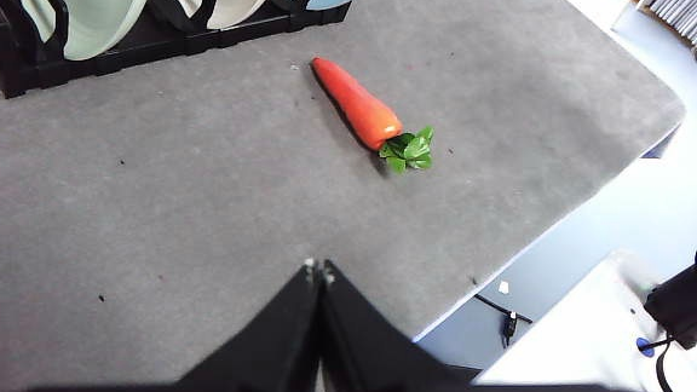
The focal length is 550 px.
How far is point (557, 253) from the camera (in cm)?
169.8
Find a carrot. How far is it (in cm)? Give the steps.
Location: (375, 124)
Opposite edges: (327, 91), (431, 161)
Span in pixels = sqrt((431 - 327)**2 + (161 - 91)**2) = 125 px
True span ~ 13.5 cm
Depth = focal length * true span / span in pixels = 550 * 13.5 / 125 = 59.4 cm
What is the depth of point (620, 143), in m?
0.74
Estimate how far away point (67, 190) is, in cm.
43.1
